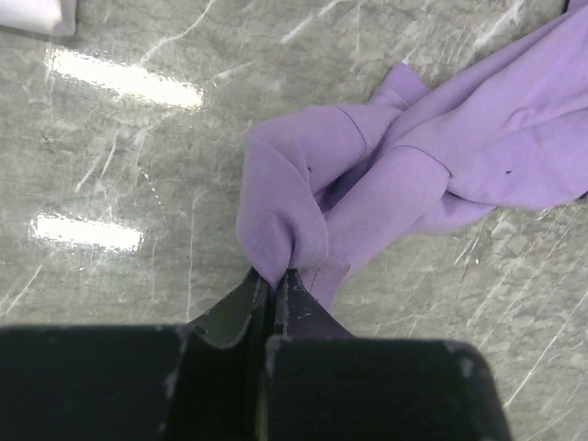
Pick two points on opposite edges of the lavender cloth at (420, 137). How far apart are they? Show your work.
Physical size ≈ 11.7 cm
Endpoints: (391, 70), (460, 227)
Size in the image = √((460 − 391)² + (227 − 70)²) = 171 px
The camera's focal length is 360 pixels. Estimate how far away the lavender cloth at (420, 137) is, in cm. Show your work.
Distance = focal length × physical size / size in the image = 360 × 11.7 / 171 = 24.6 cm
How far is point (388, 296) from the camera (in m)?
0.282
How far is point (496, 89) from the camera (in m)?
0.223
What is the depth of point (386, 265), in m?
0.275
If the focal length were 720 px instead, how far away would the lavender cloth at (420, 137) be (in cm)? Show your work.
Distance = focal length × physical size / size in the image = 720 × 11.7 / 171 = 49.3 cm
